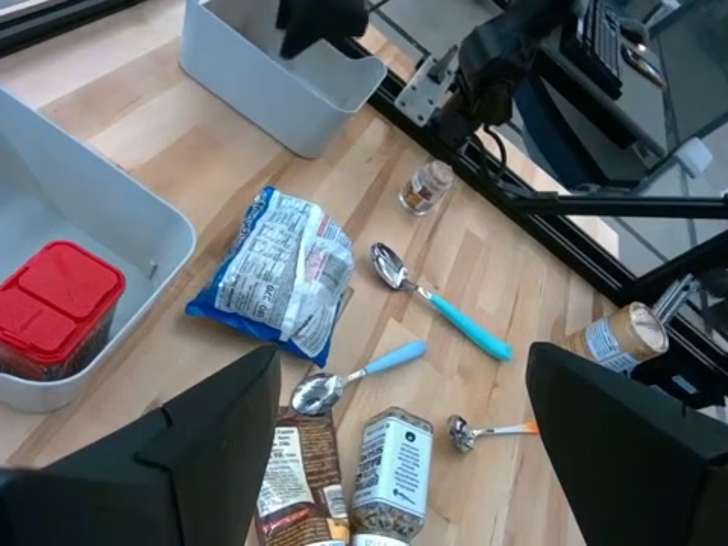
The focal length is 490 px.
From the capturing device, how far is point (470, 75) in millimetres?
589

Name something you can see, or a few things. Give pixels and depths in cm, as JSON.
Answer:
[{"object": "snack bag", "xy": [276, 272], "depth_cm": 37.8}]

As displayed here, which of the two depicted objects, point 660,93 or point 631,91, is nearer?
point 631,91

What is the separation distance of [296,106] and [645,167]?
1682 mm

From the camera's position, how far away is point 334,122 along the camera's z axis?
0.493 m

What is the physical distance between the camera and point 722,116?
1.679 meters

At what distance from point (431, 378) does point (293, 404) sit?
14.9 centimetres

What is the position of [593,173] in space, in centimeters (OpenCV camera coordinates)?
(76.5, -33.0, 163.5)

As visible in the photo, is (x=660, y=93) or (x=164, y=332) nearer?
(x=164, y=332)

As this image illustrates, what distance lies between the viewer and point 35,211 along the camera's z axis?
35.3cm

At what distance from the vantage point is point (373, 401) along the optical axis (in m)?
0.427

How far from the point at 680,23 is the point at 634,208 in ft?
5.495

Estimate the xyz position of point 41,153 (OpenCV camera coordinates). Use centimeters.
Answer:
(-21.4, -7.9, 32.3)

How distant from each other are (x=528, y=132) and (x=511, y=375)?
60.23 inches

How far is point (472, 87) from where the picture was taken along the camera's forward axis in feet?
1.953

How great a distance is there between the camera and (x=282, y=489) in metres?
0.337

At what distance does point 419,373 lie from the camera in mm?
468

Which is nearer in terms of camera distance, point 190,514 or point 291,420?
point 190,514
